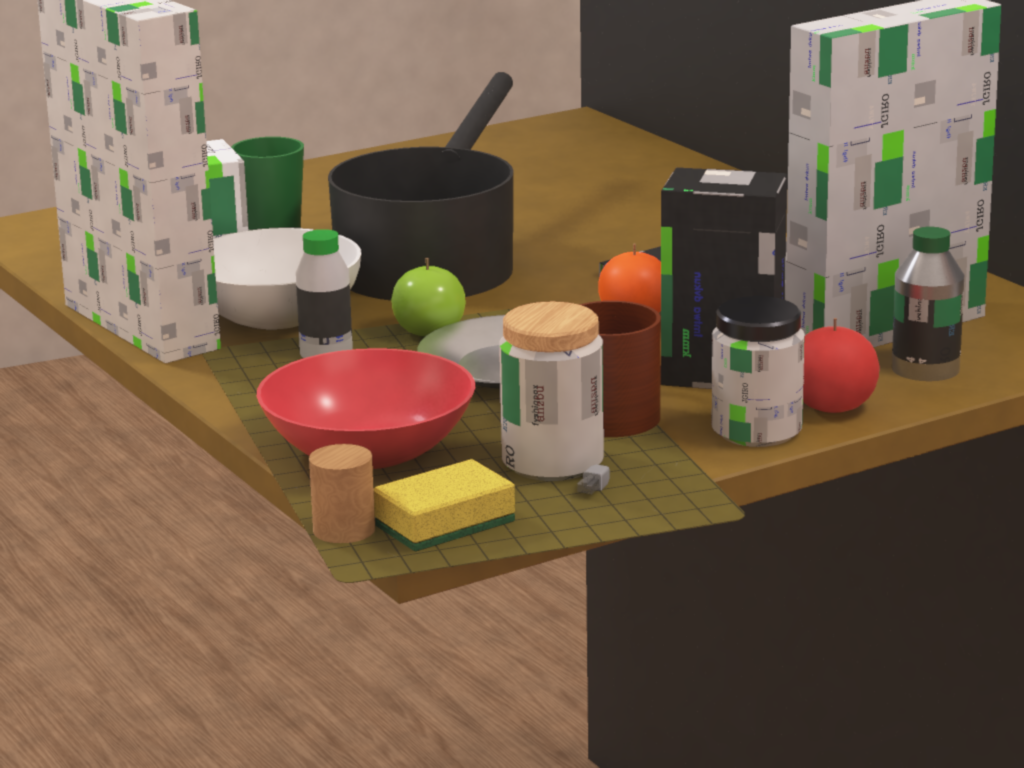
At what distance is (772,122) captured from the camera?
2.543 m

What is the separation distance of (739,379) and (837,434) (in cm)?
10.0

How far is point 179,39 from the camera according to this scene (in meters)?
2.047

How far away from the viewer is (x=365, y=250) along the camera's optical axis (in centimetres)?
225.9

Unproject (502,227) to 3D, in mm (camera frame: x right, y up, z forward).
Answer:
(-9, 142, 2280)

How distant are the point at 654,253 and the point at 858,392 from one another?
0.400 m

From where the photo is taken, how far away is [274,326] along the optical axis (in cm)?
218.7

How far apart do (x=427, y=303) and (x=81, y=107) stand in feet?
1.112

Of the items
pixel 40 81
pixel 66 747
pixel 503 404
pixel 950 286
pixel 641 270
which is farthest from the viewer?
pixel 40 81

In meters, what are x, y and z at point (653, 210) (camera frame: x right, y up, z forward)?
(0.140, 0.172, 2.491)

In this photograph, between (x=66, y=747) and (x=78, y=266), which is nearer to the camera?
(x=78, y=266)

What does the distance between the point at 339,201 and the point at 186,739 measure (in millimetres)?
1185

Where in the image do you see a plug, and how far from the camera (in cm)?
(594, 479), 186.6 cm

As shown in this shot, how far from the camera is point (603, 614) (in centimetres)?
306.0

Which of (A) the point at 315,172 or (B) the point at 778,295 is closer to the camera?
(B) the point at 778,295

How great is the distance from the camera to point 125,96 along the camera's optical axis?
207.1 centimetres

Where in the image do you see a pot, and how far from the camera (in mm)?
(430, 226), 2233 mm

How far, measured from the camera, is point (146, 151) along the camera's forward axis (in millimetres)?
2063

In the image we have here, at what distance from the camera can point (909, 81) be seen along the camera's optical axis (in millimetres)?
2062
